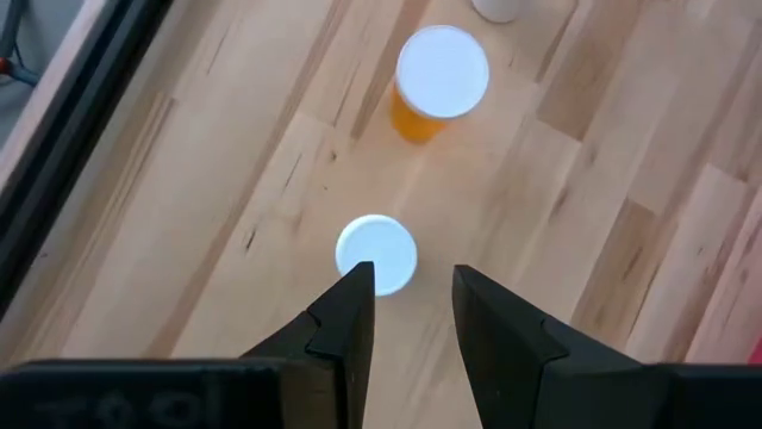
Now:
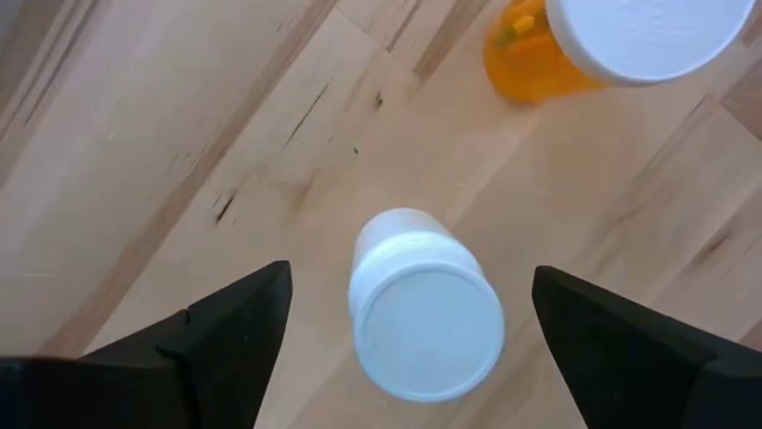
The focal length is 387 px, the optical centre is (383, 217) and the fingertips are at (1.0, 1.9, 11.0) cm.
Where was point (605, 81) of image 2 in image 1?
[438, 121]
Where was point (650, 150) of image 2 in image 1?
[502, 153]
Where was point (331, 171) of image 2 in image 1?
[313, 203]
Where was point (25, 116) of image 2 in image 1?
[119, 205]
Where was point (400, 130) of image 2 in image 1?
[350, 170]
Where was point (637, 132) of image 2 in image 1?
[492, 144]
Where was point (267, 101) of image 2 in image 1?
[267, 168]
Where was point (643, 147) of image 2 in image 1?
[497, 152]
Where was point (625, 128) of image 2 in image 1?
[483, 142]
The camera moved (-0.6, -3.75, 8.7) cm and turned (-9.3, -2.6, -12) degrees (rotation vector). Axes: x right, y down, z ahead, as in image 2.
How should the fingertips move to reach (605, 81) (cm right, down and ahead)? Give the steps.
In image 1: (438, 121)
Lens distortion: small
Corrected for the turn = (438, 121) rotated by (9.3, 2.6, 12) degrees = (486, 67)
Parallax in x = 486 - 605 = -119 px
Pixels from centre = 486 - 383 = 103 px
Depth = (focal length * move right - pixels from centre * move ahead) / parallax = (387 * (-0.6) - 103 * 8.7) / (-119) = (-232.2 - 896.1) / (-119) = -1128.3 / (-119) = 9.5 cm
Right of the camera = (x - centre x) * depth / focal length = (605 - 383) * 9.5 / 387 = 5.4 cm
Down from the camera = (y - centre y) * depth / focal length = (81 - 217) * 9.5 / 387 = -3.3 cm
Offset = (right, down, depth) - fingertips = (5.4, -3.3, 9.5) - (1.0, 1.9, 11.0) = (4.4, -5.2, -1.5) cm
If I closed now, would that point be between the fingertips? no
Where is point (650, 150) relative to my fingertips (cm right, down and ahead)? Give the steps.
In image 1: (502, 153)
Lens distortion: small
Corrected for the turn = (502, 153) rotated by (9.3, 2.6, 12) degrees = (544, 115)
Parallax in x = 544 - 650 = -106 px
Pixels from centre = 544 - 383 = 161 px
Depth = (focal length * move right - pixels from centre * move ahead) / parallax = (387 * (-0.6) - 161 * 8.7) / (-106) = (-232.2 - 1400.7) / (-106) = -1632.9 / (-106) = 15.4 cm
Right of the camera ~ 10.8 cm
Down from the camera ~ -2.7 cm
Offset = (right, down, depth) - fingertips = (10.8, -2.7, 15.4) - (1.0, 1.9, 11.0) = (9.8, -4.6, 4.4) cm
If I closed now, would that point be between the fingertips? no
